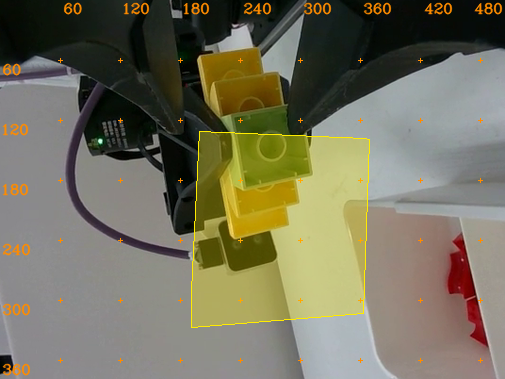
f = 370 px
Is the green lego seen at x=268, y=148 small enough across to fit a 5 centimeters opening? Yes.
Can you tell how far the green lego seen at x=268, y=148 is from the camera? 16.5 centimeters.
